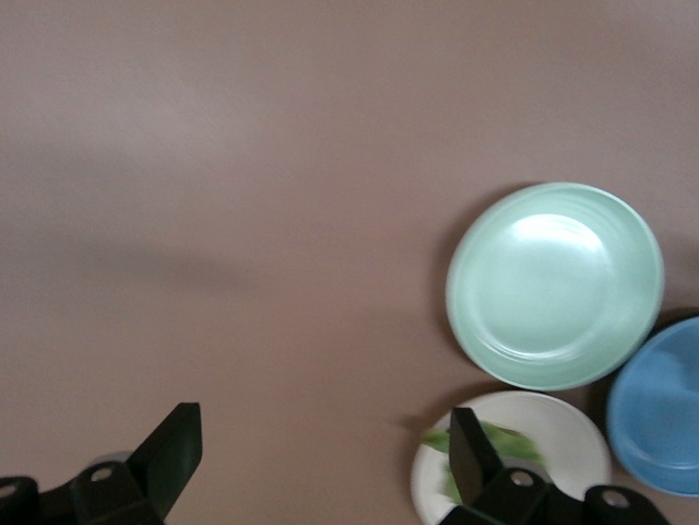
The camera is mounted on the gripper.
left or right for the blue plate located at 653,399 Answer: right
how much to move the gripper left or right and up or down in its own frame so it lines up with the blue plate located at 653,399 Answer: right: 31.7 centimeters / down: 9.6 centimeters
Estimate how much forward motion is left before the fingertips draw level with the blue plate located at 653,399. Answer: about 25.7 centimeters
